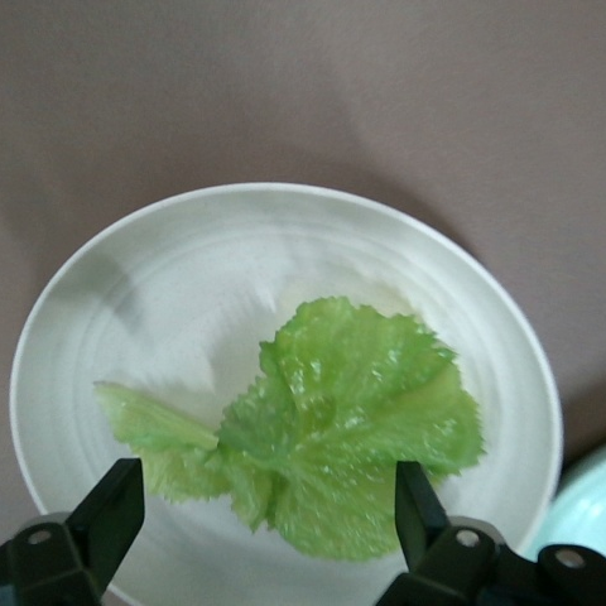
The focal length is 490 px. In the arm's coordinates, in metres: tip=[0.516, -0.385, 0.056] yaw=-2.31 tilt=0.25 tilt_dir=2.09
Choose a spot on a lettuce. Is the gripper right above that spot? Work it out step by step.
Lettuce: at (333, 423)
Where the gripper would land: (284, 413)
Gap right in the image ≈ 0.022 m
Gap up in the image ≈ -0.005 m
Image right, in the arm's axes = (cos(yaw), sin(yaw)) = (cos(-2.31), sin(-2.31)) = (-0.674, -0.739)
Image up, in the arm's axes = (-sin(yaw), cos(yaw)) = (0.739, -0.674)
Move = gap right × image right + gap up × image up = 0.022 × (-0.674, -0.739) + (-0.005) × (0.739, -0.674) = (-0.019, -0.013) m
New position = tip + move = (0.516, -0.385) + (-0.019, -0.013) = (0.497, -0.398) m
Distance to move = √((-0.019)² + (-0.013)²) = 0.023 m
Lined up (within 0.02 m)? 0.023 ≥ 0.02, so no
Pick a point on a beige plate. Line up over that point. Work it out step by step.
Beige plate: at (169, 278)
Where the gripper would land: (284, 413)
Gap right in the image ≈ -0.047 m
Gap up in the image ≈ 0.059 m
Image right, in the arm's axes = (cos(yaw), sin(yaw)) = (cos(-2.31), sin(-2.31)) = (-0.674, -0.739)
Image up, in the arm's axes = (-sin(yaw), cos(yaw)) = (0.739, -0.674)
Move = gap right × image right + gap up × image up = -0.047 × (-0.674, -0.739) + 0.059 × (0.739, -0.674) = (0.075, -0.005) m
New position = tip + move = (0.516, -0.385) + (0.075, -0.005) = (0.591, -0.390) m
Distance to move = √(0.075² + (-0.005)²) = 0.075 m
Lined up already (within 0.02 m)? 0.075 ≥ 0.02, so no
